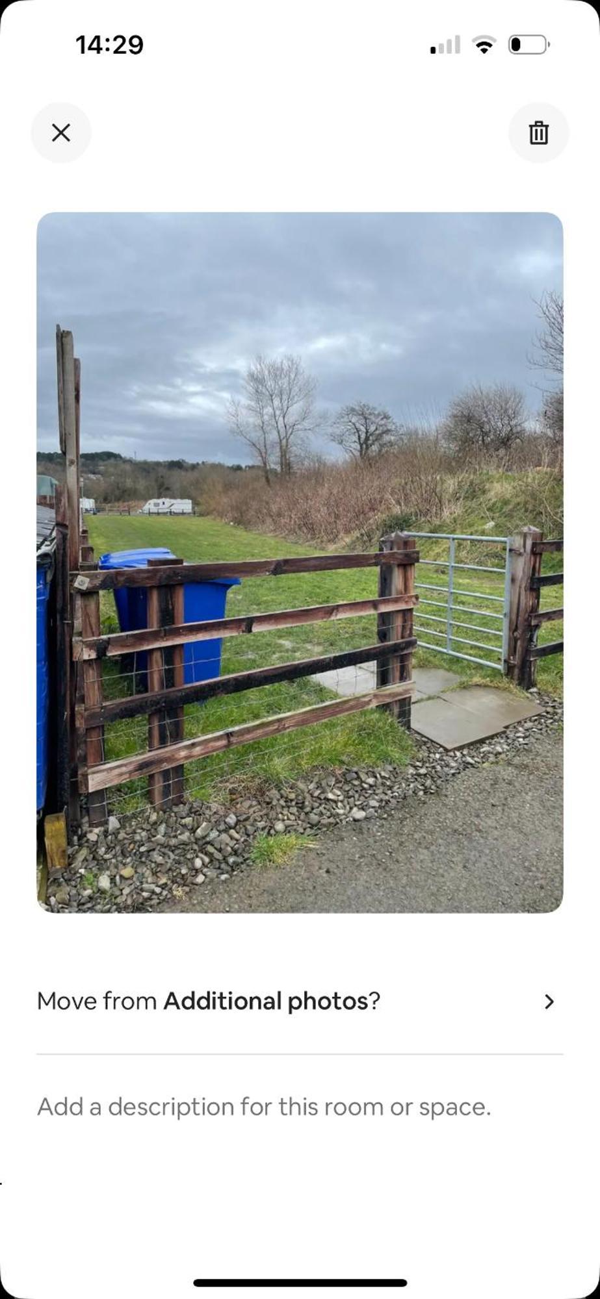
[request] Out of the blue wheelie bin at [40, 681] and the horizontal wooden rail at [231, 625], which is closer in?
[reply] blue wheelie bin
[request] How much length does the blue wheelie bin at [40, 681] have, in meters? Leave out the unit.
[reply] 1.05
